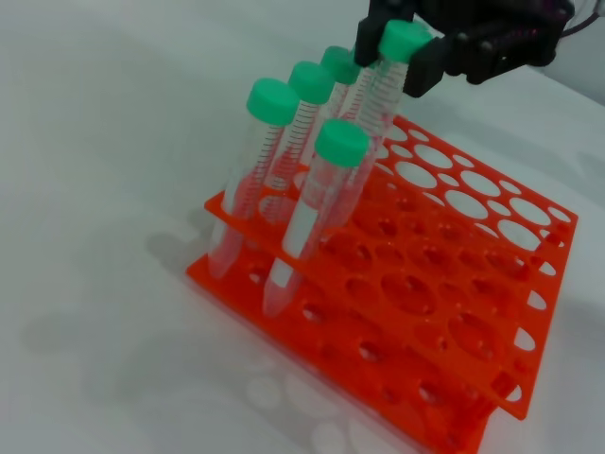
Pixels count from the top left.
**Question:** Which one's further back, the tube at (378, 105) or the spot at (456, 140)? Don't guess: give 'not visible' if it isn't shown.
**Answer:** spot at (456, 140)

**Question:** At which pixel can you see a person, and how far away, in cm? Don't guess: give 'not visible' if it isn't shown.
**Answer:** not visible

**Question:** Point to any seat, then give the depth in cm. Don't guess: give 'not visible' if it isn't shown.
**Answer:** not visible

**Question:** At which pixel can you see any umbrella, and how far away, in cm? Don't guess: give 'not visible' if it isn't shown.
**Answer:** not visible

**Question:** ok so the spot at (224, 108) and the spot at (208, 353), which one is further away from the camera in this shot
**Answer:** spot at (224, 108)

